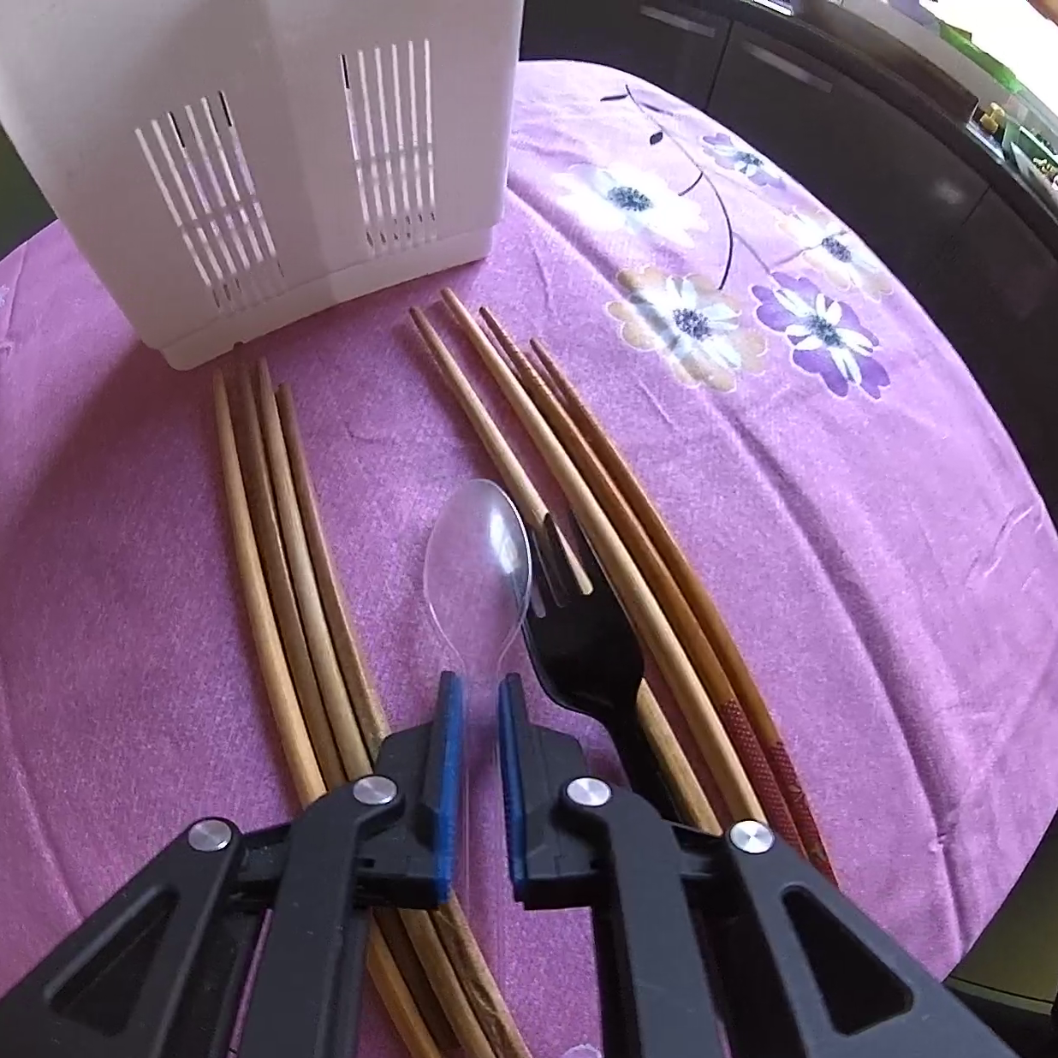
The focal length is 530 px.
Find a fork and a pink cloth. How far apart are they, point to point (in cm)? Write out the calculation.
Fork: at (585, 650), depth ~ 13.1 cm
Pink cloth: at (71, 701), depth ~ 12.5 cm
Gap across the image ~ 15.7 cm
Depth gap = 13.1 - 12.5 = 0.6 cm
Distance = sqrt(gap across the image**2 + depth gap**2) = sqrt(15.7**2 + 0.6**2) = 15.7 cm
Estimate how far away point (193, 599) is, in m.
0.14
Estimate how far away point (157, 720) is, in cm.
12.6
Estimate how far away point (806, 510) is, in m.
0.15
